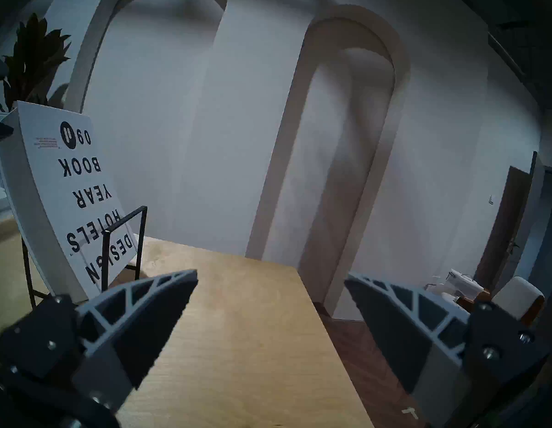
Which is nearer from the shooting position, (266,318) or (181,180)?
(266,318)

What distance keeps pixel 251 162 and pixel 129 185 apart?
833mm

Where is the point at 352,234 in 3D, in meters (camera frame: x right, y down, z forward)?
(0.594, 0.157, 1.727)

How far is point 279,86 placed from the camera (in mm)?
1248

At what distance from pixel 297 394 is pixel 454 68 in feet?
7.389

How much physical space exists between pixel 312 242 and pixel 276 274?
1.255 m

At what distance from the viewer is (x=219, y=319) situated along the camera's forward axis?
13.16 inches

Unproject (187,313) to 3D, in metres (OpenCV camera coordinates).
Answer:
(-0.134, 0.152, 0.326)

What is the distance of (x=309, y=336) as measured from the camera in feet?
1.172

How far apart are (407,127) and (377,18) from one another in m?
0.781

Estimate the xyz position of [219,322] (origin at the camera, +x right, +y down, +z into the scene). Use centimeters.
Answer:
(-8.6, 16.5, 33.0)

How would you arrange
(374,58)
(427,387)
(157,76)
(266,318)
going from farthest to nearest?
(374,58)
(157,76)
(266,318)
(427,387)

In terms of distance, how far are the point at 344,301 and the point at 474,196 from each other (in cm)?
169.6

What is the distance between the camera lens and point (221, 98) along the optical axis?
47.74 inches

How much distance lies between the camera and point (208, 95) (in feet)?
3.936

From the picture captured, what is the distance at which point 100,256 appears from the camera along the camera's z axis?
242 millimetres

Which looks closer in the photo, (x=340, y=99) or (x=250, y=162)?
(x=250, y=162)

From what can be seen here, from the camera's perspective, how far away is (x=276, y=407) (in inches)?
8.73

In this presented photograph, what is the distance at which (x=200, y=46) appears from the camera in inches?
49.67

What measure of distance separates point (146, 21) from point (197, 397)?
187.1cm

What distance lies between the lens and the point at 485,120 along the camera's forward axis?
1794 mm

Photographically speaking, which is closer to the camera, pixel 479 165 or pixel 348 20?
pixel 348 20

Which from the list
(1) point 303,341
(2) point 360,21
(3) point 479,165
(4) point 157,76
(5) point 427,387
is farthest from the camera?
(3) point 479,165
